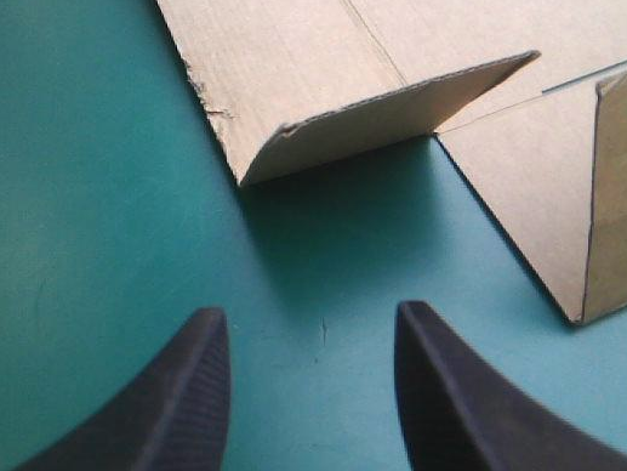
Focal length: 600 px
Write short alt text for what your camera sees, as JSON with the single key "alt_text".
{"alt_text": "Two dark gripper fingers over a teal surface, with folded brown cardboard flaps above and to the right"}

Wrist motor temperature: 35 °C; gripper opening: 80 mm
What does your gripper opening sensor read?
80 mm

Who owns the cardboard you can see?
Can't tell from the photo.

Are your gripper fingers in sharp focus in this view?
No, the fingers look blurry, while the cardboard edges are sharper.

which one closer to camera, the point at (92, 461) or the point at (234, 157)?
point at (92, 461)

